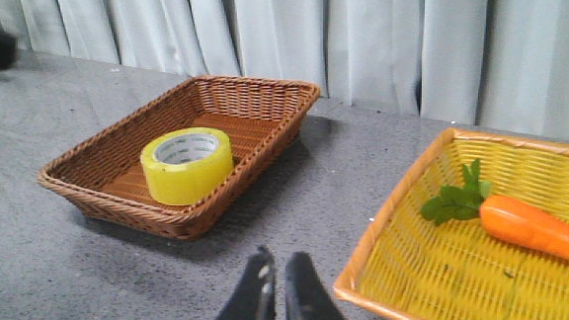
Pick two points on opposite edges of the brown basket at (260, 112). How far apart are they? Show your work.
True span ≈ 35.1 cm
Edges: (93, 217), (315, 85)
Apparent span = sqrt((315 - 93)^2 + (217 - 85)^2) = 258 px
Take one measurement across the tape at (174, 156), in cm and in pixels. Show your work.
True span ≈ 10.4 cm
Edges: (145, 176), (231, 157)
Apparent span = sqrt((231 - 145)^2 + (176 - 157)^2) = 88 px
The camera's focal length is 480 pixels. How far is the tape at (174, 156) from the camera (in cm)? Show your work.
Depth = focal length * true span / apparent span = 480 * 10.4 / 88 = 56.7 cm
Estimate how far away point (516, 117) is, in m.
0.664
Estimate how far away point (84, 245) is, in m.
0.559
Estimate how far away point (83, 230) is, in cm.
58.4
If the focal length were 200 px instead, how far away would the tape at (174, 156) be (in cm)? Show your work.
Depth = focal length * true span / apparent span = 200 * 10.4 / 88 = 23.6 cm
